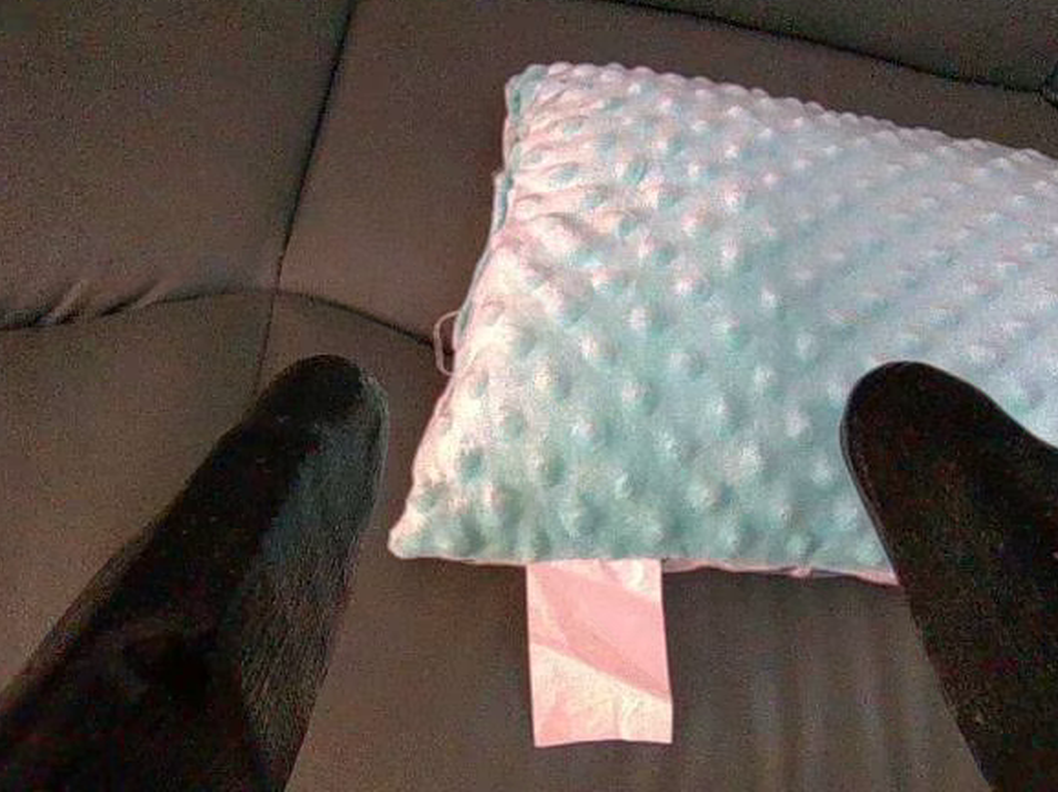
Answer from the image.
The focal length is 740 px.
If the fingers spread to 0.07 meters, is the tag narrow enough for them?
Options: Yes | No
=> Yes
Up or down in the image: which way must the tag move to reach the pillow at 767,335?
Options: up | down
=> up
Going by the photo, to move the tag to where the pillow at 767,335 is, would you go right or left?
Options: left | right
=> right
